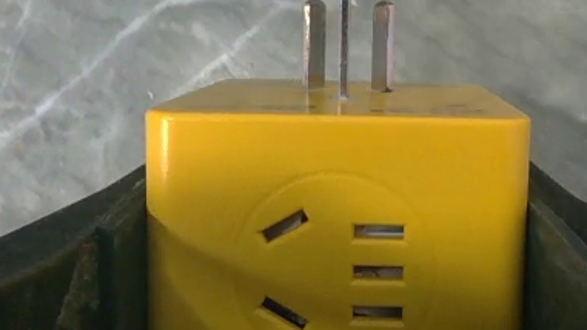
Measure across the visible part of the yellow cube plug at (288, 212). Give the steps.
Actual size ≈ 5.8 cm
Endpoints: (147, 212), (529, 212)
Apparent size = 529 − 147 = 382 px
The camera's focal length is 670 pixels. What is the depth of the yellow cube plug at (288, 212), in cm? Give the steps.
Depth = focal length × actual size ÷ apparent size = 670 × 5.8 ÷ 382 = 10.2 cm
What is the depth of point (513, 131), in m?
0.098
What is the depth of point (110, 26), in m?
0.244
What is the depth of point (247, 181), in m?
0.100
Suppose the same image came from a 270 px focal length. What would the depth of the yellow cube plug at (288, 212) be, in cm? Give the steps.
Depth = focal length × actual size ÷ apparent size = 270 × 5.8 ÷ 382 = 4.1 cm
